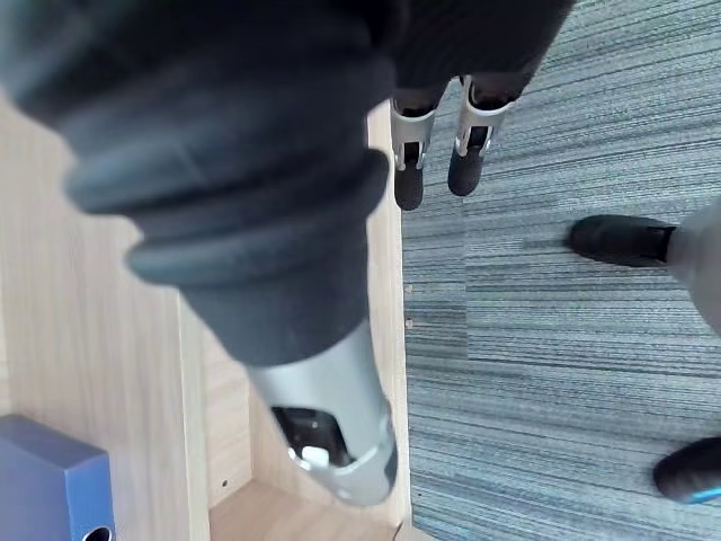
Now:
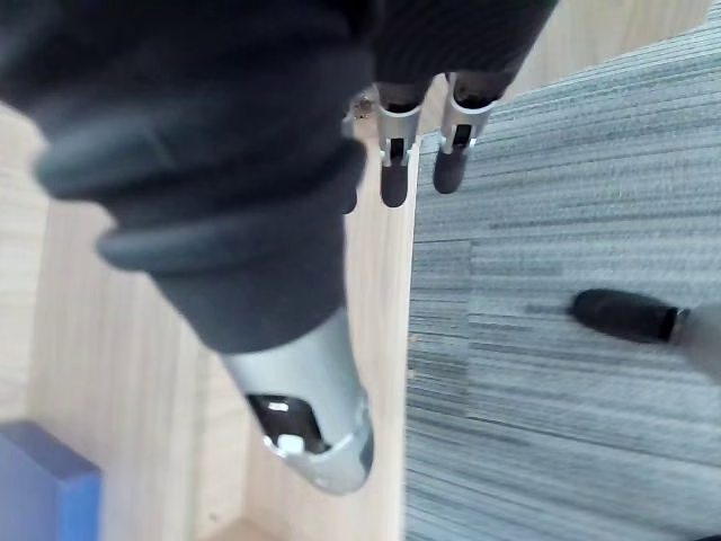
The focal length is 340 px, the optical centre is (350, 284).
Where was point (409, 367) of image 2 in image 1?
[407, 318]
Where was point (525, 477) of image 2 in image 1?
[527, 407]
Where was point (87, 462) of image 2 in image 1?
[88, 446]
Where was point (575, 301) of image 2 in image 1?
[571, 231]
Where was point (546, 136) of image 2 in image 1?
hidden
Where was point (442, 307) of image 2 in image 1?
[434, 252]
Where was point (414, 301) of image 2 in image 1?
[407, 251]
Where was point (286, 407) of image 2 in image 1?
moved
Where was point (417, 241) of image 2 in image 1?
hidden
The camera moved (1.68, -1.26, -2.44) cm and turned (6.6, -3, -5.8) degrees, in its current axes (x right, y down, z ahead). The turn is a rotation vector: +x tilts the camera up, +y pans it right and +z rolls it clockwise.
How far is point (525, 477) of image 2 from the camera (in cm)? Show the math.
Match in image 1: (527, 407)
Lens distortion: small
Corrected for the turn = (527, 407) rotated by (-6.6, 3, 5.8) degrees = (544, 478)
Disparity in x = 544 − 525 = 19 px
Pixels from centre = 544 − 350 = 194 px
Depth = (focal length × move right − pixels from centre × move ahead) ÷ disparity = (340 × 1.68 − 194 × (-2.44)) ÷ 19 = (571.2 − (-473.36)) ÷ 19 = 1044.56 ÷ 19 = 55.0 cm
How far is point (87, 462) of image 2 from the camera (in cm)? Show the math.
Match in image 1: (88, 446)
Lens distortion: small
Corrected for the turn = (88, 446) rotated by (-6.6, 3, 5.8) degrees = (84, 461)
Disparity in x = 84 − 87 = -3 px, too small to triangulate
Estimated depth ≈ 33.8 cm
